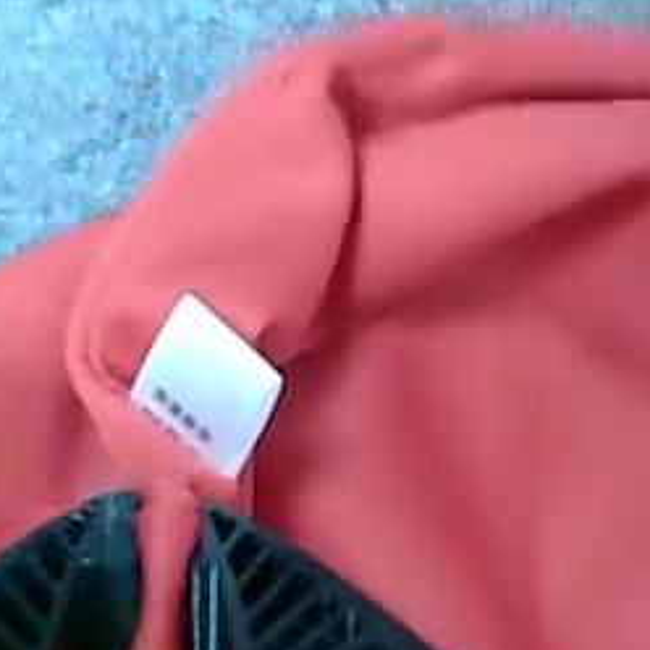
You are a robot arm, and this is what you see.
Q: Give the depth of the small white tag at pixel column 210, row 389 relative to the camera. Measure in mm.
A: About 136 mm
